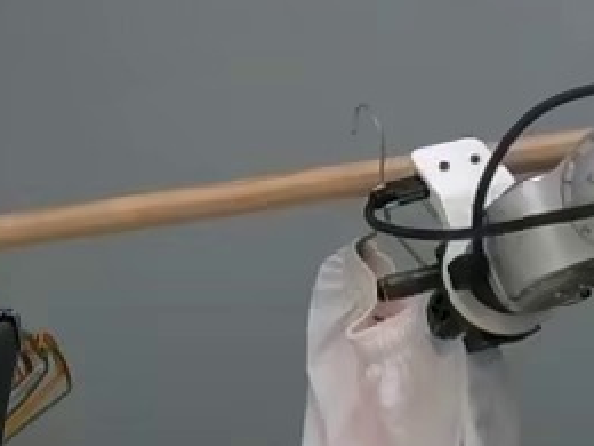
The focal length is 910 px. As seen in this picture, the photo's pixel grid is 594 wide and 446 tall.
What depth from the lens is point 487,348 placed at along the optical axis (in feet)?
1.774

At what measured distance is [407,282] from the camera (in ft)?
1.771

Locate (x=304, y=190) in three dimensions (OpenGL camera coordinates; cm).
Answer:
(0.5, 2.2, -65.4)

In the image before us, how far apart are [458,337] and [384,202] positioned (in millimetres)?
98

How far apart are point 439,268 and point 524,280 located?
2.54 inches

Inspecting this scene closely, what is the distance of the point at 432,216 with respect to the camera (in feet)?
1.744

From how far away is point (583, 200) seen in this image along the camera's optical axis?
1.355 feet

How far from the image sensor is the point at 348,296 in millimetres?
625

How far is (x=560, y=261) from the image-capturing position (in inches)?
16.94

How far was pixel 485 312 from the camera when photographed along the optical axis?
0.490 meters

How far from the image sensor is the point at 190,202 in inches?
27.38

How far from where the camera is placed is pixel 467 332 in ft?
1.732

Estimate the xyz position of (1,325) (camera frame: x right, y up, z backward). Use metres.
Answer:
(-0.033, -0.011, -0.097)

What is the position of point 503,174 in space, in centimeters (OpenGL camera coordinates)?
(11.0, 2.5, -49.3)
